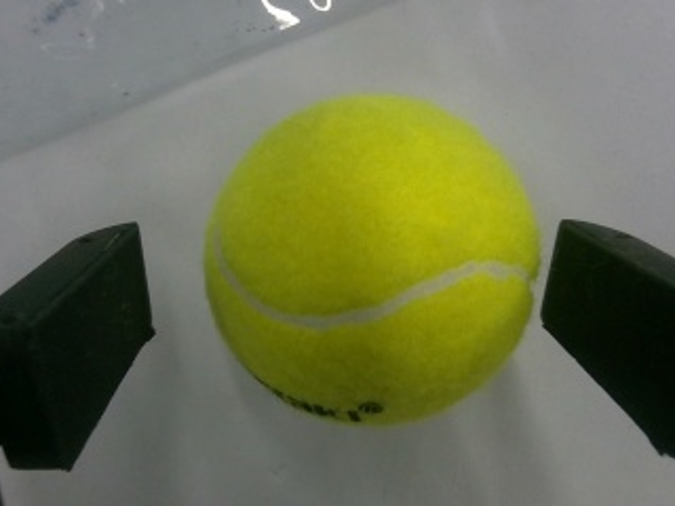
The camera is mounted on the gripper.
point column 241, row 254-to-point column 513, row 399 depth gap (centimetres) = 5.5
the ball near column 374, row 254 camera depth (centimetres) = 6.7
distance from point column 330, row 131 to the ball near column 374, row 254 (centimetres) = 2.2
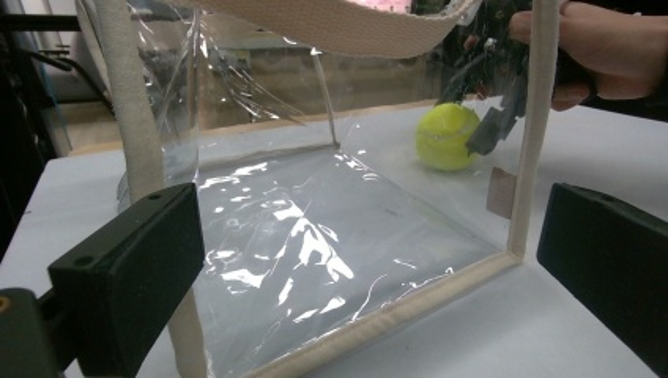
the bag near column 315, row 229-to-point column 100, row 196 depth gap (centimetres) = 5.1
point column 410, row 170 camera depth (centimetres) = 35.7
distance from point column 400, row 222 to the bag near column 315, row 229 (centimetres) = 6.7
